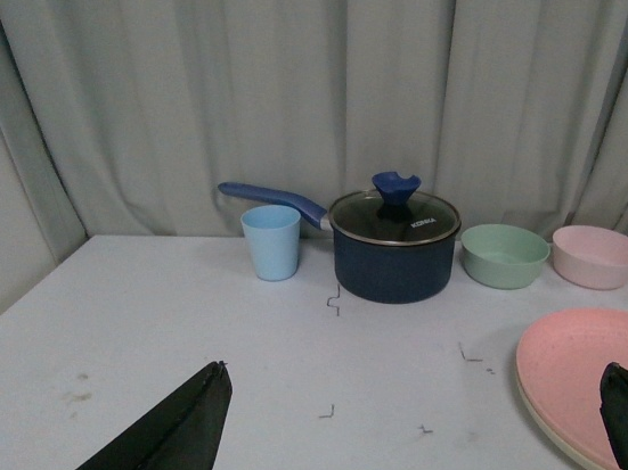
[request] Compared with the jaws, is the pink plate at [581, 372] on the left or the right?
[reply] right
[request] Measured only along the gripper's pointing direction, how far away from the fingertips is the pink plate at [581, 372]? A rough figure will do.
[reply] around 0.27 m
